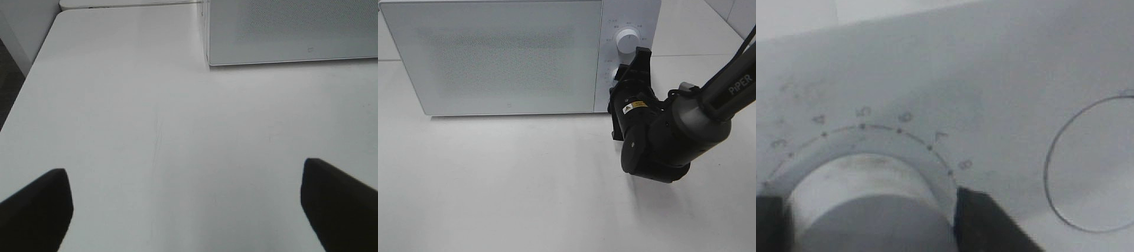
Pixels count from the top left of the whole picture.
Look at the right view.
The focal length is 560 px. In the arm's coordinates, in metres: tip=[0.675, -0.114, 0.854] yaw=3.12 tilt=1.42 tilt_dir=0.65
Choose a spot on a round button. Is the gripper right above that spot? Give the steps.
Round button: pixel (1112, 165)
Going straight down, the gripper lands at: (866, 241)
Offset right in the picture ≈ -0.009 m (measured parallel to the ground, though from here the point appears right of the landing spot)
Offset up in the picture ≈ -0.006 m (measured parallel to the ground, though from here the point appears above the landing spot)
Picture right, in the arm's axes = (cos(yaw), sin(yaw)) = (cos(3.12), sin(3.12)) = (-1.000, 0.022)
Picture up, in the arm's axes = (-sin(yaw), cos(yaw)) = (-0.022, -1.000)
Move = offset right * picture right + offset up * picture up = -0.009 * (-1.000, 0.022) + (-0.006) * (-0.022, -1.000) = (0.009, 0.006) m
Target = tip + move = (0.675, -0.114) + (0.009, 0.006) = (0.684, -0.108) m
Length of the move = sqrt(0.009^2 + 0.006^2) = 0.011 m
Lined up (within 0.02 m)? 0.011 < 0.02, so yes
